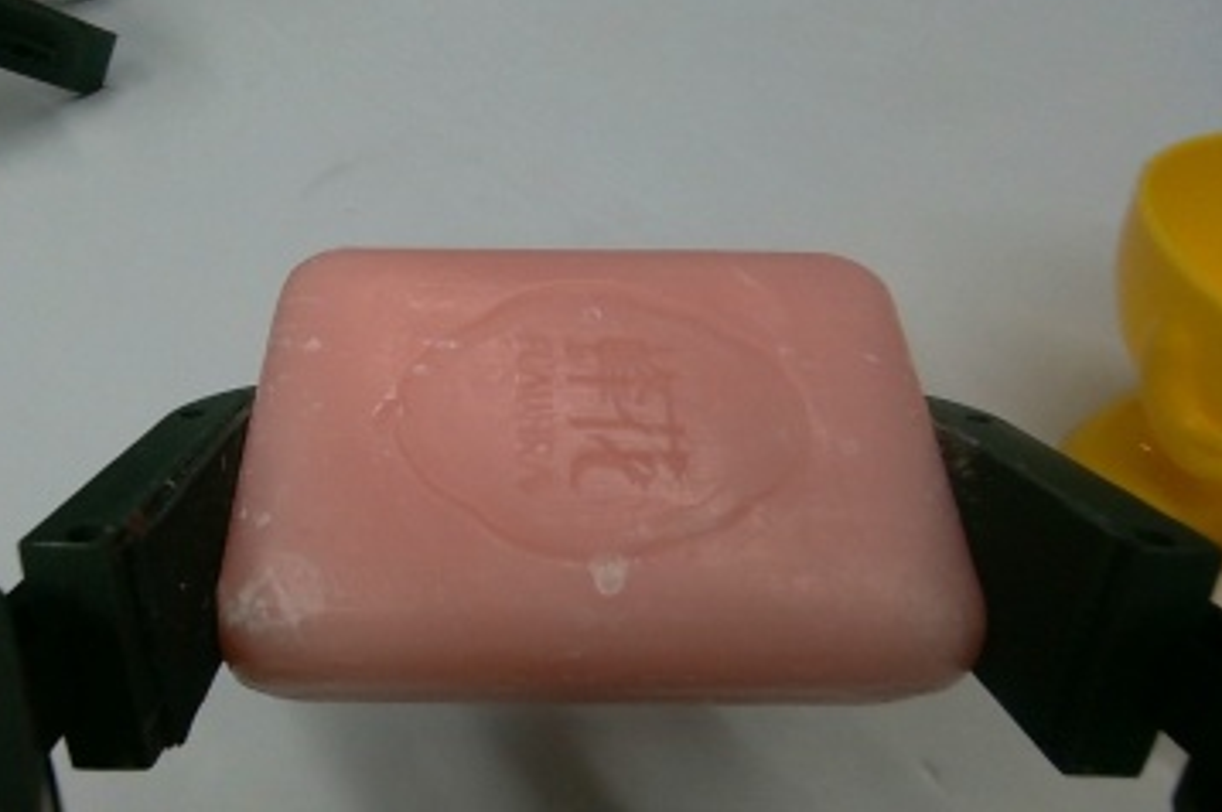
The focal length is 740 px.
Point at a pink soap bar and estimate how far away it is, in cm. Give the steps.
Location: (595, 496)
Endpoints: (244, 474), (943, 474)
Apparent size = 943 - 244 = 699 px
Physical size ≈ 7.2 cm
Depth = focal length · physical size / apparent size = 740 · 7.2 / 699 = 7.6 cm
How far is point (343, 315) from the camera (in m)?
0.085
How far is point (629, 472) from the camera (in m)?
0.074
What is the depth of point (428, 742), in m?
0.136
